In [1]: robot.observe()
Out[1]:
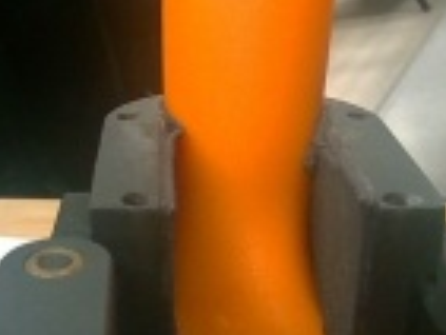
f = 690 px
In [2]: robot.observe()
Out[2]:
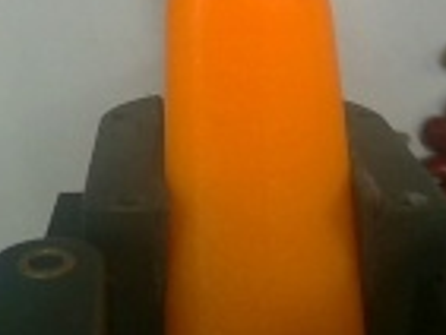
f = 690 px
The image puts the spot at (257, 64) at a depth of 0.089 m.
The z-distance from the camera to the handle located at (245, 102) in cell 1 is 0.093 m.
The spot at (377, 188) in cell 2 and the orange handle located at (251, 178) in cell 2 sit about 0.015 m from each other.
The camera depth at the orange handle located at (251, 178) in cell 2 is 0.083 m.
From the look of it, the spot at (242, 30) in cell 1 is 0.090 m from the camera.
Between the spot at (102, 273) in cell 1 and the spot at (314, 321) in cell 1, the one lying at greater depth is the spot at (314, 321) in cell 1.
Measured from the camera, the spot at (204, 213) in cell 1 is 0.098 m away.
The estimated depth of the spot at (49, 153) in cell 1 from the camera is 1.570 m.
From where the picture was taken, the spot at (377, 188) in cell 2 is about 0.081 m away.
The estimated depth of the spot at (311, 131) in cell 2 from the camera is 0.086 m.
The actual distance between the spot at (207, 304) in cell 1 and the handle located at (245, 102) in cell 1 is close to 0.030 m.
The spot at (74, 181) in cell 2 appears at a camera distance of 0.159 m.
